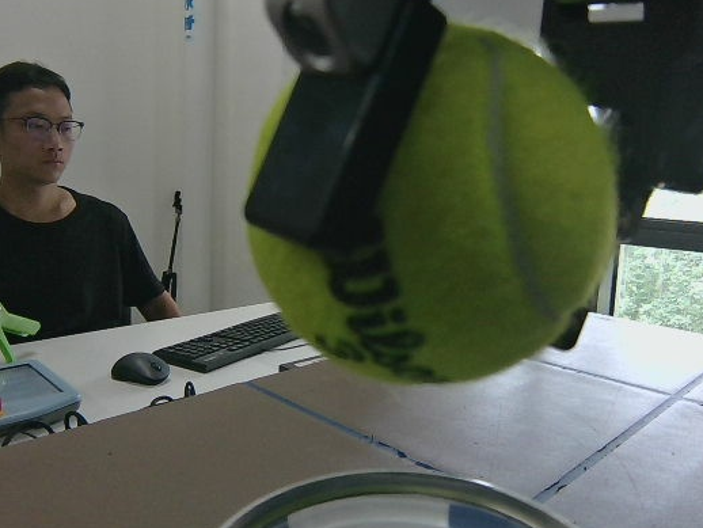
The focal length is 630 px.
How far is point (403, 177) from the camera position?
11.3 centimetres

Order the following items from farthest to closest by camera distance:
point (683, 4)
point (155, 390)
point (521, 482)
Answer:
point (155, 390)
point (521, 482)
point (683, 4)

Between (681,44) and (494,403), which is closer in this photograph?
(681,44)

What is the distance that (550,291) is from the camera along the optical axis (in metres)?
0.124

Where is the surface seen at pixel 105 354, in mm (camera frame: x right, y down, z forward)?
(-477, 176, 1224)

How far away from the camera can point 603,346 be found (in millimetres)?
1057

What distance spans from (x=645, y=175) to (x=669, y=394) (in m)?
0.781

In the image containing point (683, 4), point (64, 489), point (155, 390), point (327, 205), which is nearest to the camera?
point (327, 205)

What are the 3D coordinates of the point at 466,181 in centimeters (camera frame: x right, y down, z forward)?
(2.0, -1.5, 11.2)

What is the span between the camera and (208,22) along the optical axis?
2.492 metres

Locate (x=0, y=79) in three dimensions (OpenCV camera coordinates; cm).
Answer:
(-76.3, -40.2, 135.3)

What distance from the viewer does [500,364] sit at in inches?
5.25

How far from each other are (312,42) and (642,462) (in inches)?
25.90

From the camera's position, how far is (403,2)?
0.325 ft

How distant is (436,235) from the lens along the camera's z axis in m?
0.114

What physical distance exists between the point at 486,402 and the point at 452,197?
0.712 m

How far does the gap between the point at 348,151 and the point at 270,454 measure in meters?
0.559

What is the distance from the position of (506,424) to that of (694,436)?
0.667 feet

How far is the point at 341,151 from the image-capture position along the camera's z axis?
0.105 meters

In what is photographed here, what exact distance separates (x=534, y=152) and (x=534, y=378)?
0.817 metres

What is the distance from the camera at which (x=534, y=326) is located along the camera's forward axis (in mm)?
126

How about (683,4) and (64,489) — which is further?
(64,489)
